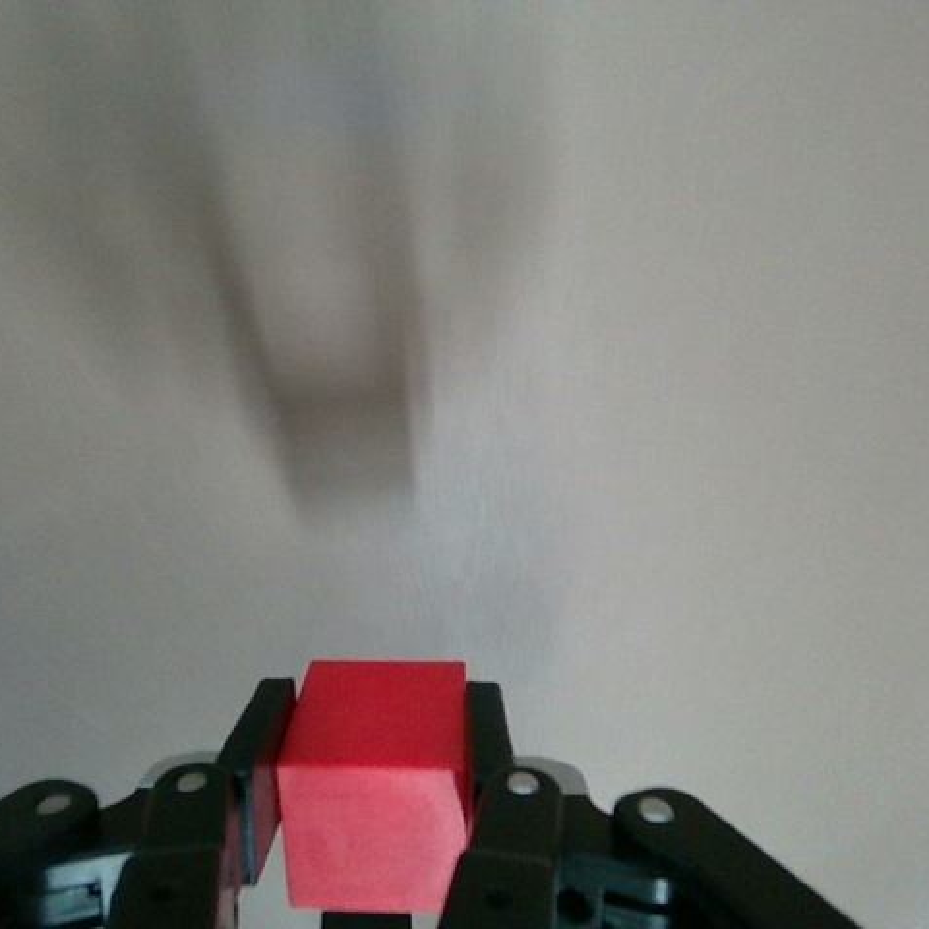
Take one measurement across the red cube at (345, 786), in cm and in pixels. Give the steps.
Physical size ≈ 3.2 cm
Opposite edges: (277, 786), (469, 786)
Size in pixels = 469 - 277 = 192 px
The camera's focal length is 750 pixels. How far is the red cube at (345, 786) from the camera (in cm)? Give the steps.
Depth = focal length · physical size / size in pixels = 750 · 3.2 / 192 = 12.5 cm
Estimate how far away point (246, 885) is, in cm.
12.5
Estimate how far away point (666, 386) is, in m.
0.204
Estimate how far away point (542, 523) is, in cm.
22.3
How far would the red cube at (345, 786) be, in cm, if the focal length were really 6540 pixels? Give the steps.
Depth = focal length · physical size / size in pixels = 6540 · 3.2 / 192 = 109.0 cm
